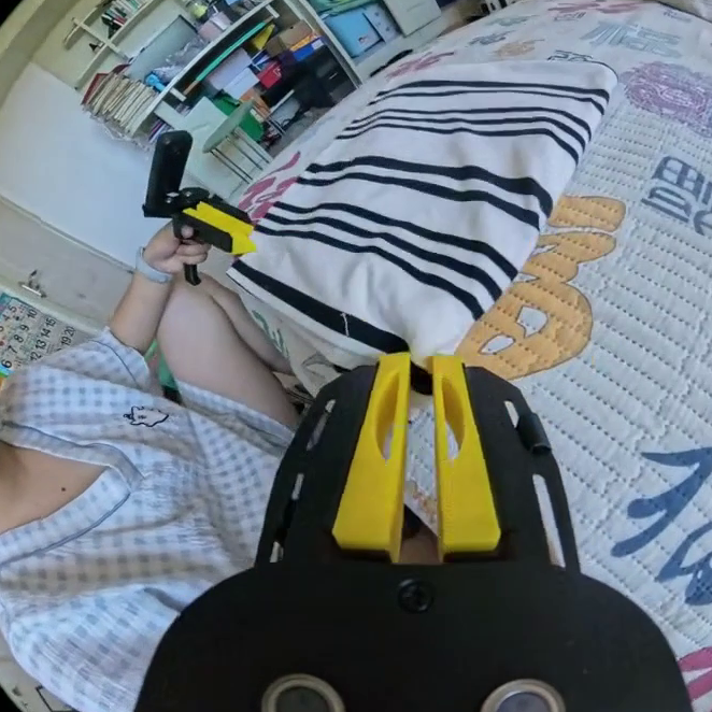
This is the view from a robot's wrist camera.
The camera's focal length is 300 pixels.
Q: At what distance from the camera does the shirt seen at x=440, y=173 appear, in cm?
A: 21.1 centimeters
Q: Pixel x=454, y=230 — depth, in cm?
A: 18.8 centimeters
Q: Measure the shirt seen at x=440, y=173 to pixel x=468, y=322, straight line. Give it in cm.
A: 13.4 centimeters
